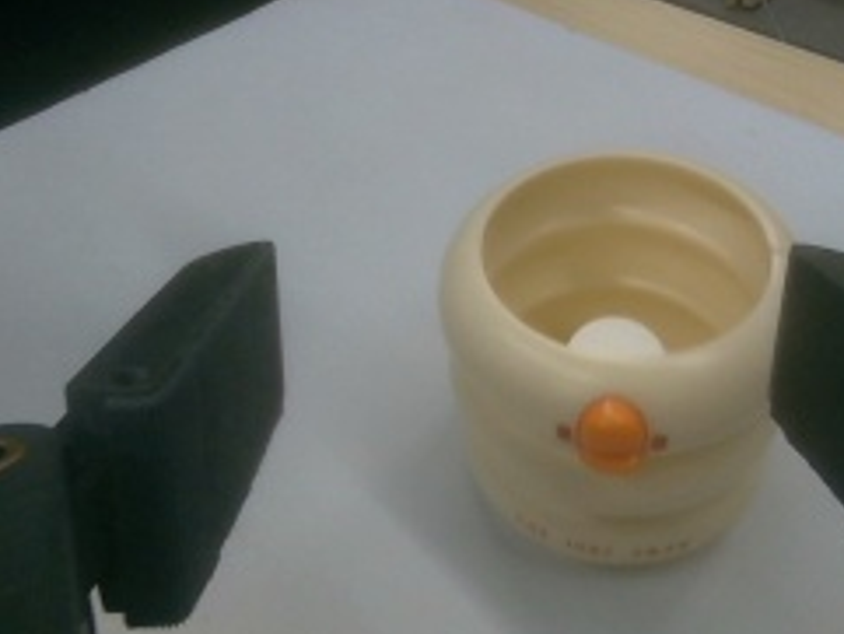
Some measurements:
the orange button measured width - 2 centimetres.
